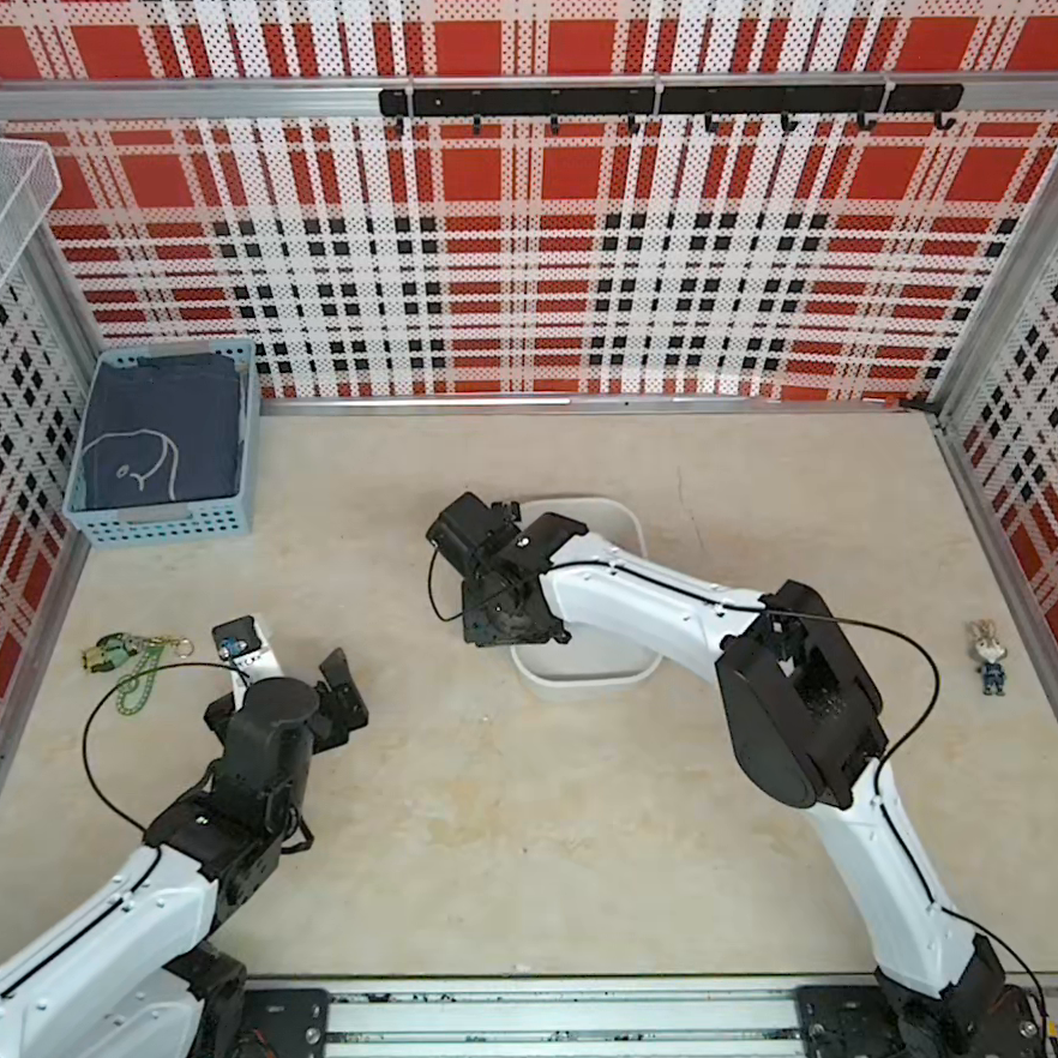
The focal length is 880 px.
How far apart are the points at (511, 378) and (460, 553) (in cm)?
53.0
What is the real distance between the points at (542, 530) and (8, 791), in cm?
62.1
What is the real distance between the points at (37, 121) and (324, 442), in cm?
48.9
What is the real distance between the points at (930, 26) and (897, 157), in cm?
14.9
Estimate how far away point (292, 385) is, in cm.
127.1
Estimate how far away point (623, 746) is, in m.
0.926
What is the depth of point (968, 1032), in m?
0.640
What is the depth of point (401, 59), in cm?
90.5
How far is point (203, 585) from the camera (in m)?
1.072
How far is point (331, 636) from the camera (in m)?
1.003
